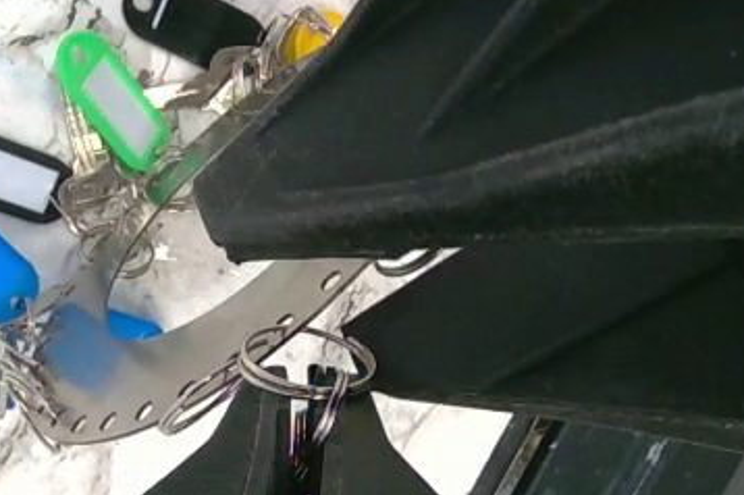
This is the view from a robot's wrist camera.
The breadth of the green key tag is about 1.9 cm.
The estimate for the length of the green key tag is 4.4 cm.
